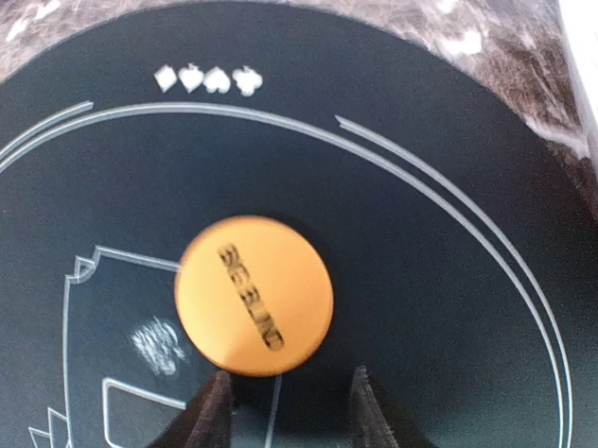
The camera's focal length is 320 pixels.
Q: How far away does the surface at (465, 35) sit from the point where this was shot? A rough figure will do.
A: About 11 cm
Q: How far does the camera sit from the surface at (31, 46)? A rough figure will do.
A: About 12 cm
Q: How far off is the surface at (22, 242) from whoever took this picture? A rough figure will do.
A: About 10 cm
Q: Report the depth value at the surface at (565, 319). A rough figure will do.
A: About 10 cm
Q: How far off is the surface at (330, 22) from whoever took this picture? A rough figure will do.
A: About 11 cm
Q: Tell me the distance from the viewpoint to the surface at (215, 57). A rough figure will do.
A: About 11 cm
